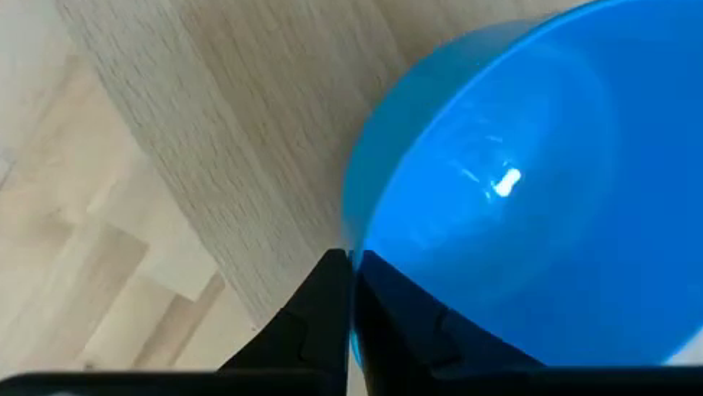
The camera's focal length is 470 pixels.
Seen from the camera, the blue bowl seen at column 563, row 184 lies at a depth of 16 centimeters.
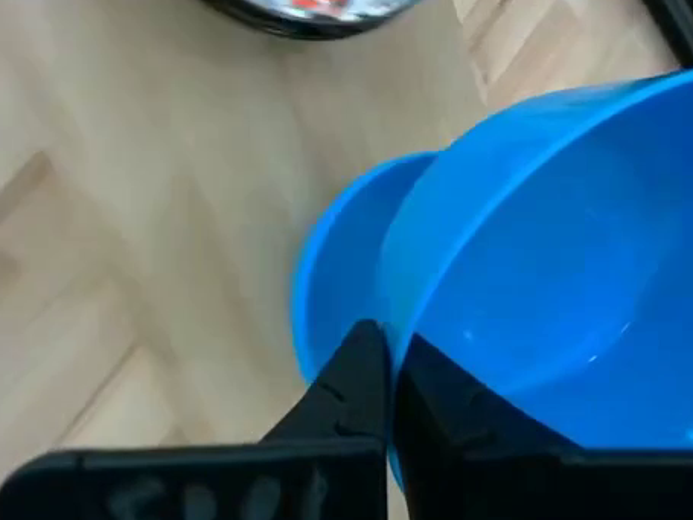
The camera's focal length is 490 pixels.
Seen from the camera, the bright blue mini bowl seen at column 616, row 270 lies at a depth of 15 centimeters.
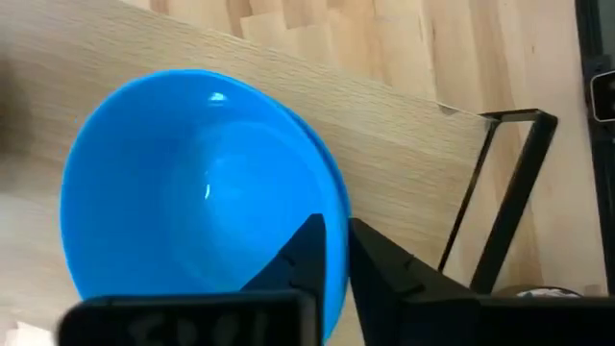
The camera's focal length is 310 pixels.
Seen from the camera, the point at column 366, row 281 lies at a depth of 8 centimeters.
